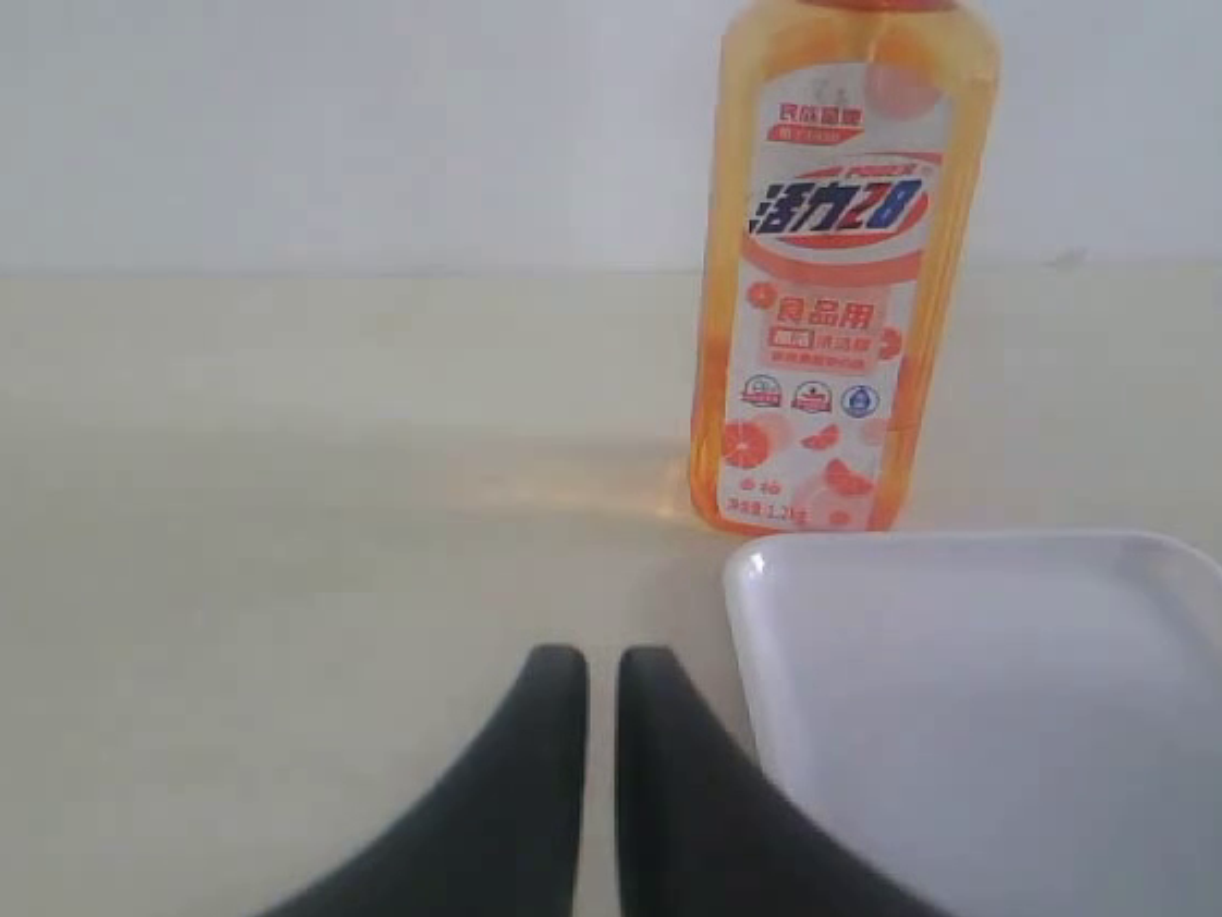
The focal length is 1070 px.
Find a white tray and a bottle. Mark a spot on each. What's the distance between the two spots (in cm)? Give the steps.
White tray: pixel (1044, 724), depth ~ 34.9 cm
Bottle: pixel (854, 103), depth ~ 30.2 cm
Gap across the image ~ 19.8 cm
Depth gap = 34.9 - 30.2 = 4.7 cm
Distance = sqrt(gap across the image**2 + depth gap**2) = sqrt(19.8**2 + 4.7**2) = 20.4 cm
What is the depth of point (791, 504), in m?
0.399
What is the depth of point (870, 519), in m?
0.403
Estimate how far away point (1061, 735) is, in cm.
34.5
